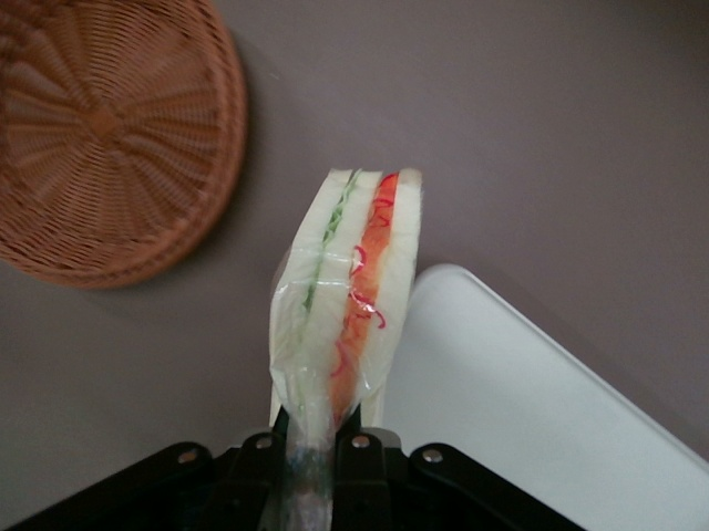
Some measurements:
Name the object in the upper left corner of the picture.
It is a round, brown woven wicker basket or tray.
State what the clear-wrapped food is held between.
Two black gripper fingers.
Depth comparison between point (236, 299) and the wrapped sandwich located at (355, 299): which is farther?
Point (236, 299).
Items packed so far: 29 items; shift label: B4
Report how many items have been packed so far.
So far, 29 items have been packed.
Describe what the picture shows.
A black gripper holds a plastic-wrapped sandwich above a plain greyish surface, with a round woven wicker item and a white tray nearby.
